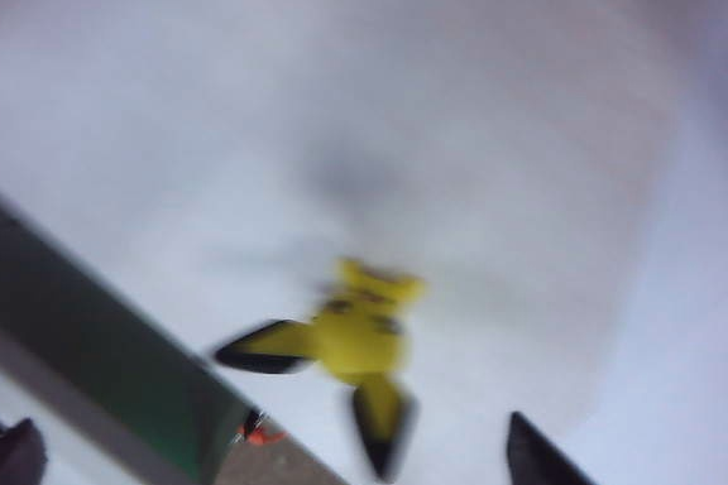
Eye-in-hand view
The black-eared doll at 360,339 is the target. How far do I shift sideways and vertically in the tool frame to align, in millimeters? You'd move 17 mm right and 50 mm down.
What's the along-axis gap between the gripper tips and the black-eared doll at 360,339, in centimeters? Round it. 7 cm.
